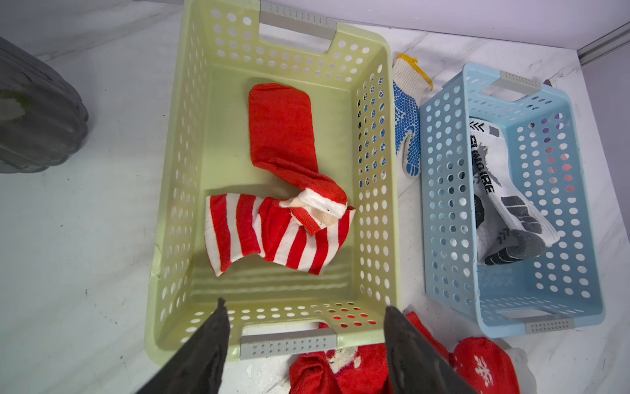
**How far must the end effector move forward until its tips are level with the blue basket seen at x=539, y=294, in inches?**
6.8 inches

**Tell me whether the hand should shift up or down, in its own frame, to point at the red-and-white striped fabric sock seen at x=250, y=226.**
Down

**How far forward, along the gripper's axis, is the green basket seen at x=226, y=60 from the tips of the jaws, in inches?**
9.7 inches

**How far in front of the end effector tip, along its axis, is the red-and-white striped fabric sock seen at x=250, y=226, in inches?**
4.6 inches

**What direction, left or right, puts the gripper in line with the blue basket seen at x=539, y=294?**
Right

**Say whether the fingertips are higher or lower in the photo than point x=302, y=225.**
Lower

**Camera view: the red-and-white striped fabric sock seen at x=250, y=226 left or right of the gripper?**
Left

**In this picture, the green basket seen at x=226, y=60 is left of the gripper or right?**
Left

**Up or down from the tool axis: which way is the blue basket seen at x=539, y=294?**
Down

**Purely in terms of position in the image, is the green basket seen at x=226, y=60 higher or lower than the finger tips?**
Higher

